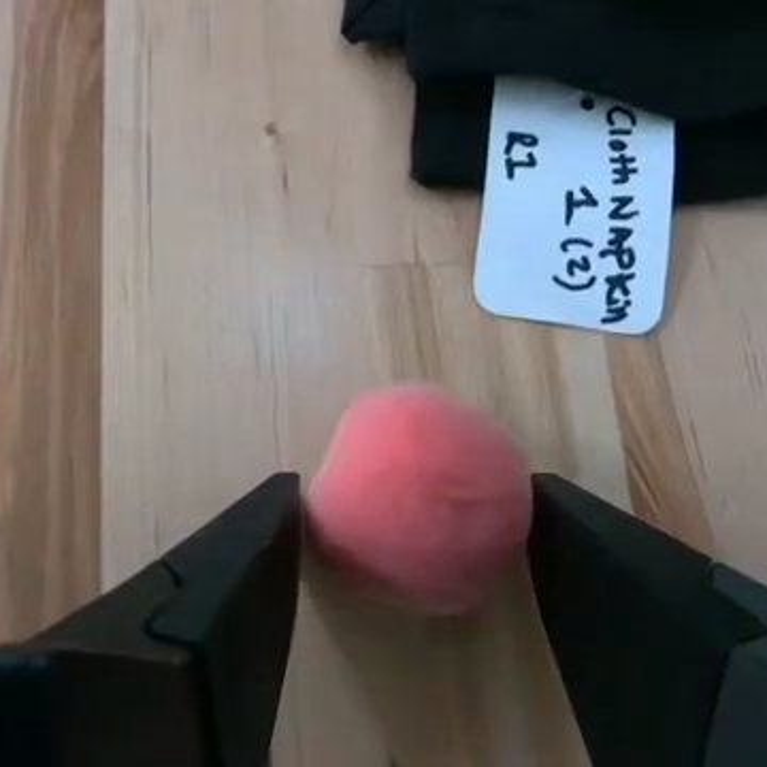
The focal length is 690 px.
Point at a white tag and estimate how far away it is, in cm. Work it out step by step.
Position in the image: (574, 246)
Edge pixels: (565, 323), (589, 94)
Size in pixels = √((589 - 565)² + (323 - 94)²) = 230 px
Real size ≈ 4.4 cm
Depth = focal length · real size / size in pixels = 690 · 4.4 / 230 = 13.2 cm
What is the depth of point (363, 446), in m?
0.088
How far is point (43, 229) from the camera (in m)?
0.123
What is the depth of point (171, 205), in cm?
12.7
